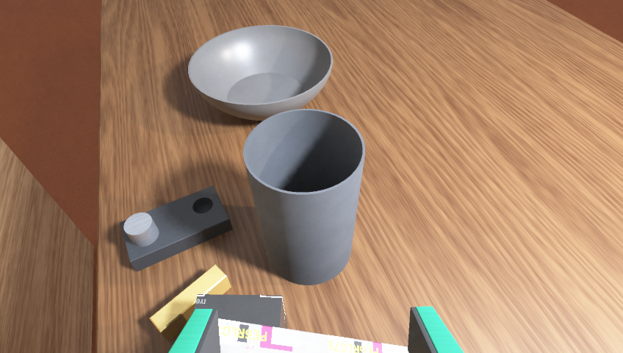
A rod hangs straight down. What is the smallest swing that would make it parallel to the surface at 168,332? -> 0°
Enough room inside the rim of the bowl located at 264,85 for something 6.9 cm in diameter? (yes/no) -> yes
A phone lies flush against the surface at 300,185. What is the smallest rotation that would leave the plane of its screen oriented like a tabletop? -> 89°
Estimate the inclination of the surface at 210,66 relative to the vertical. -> 34°
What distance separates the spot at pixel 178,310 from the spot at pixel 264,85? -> 27.1 cm
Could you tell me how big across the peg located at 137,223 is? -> 2.0 cm
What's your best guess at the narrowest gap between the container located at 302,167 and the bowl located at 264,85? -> 8.9 cm
